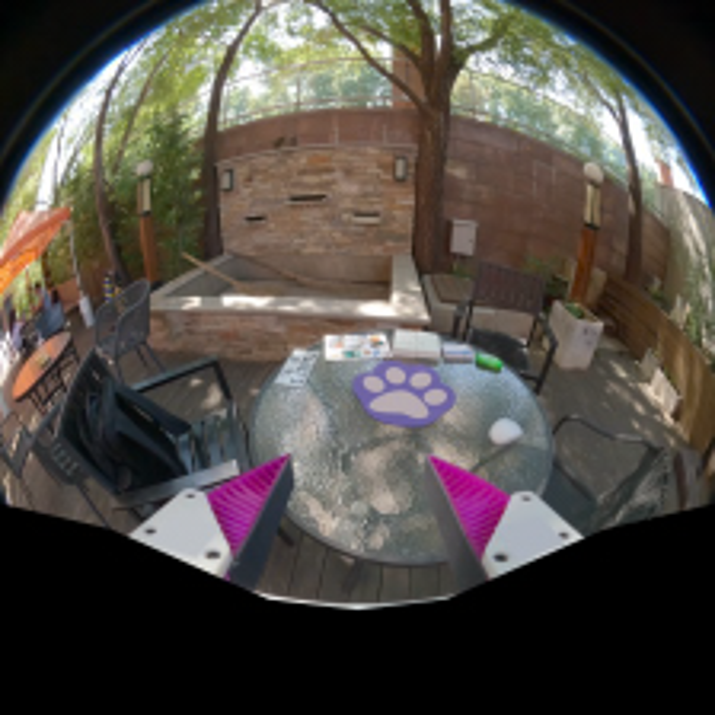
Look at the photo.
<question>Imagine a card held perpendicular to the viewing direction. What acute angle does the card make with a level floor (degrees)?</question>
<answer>58</answer>
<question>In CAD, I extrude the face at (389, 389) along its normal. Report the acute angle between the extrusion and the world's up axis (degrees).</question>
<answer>2</answer>
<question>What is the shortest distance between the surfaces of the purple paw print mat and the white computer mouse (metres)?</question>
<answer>0.124</answer>
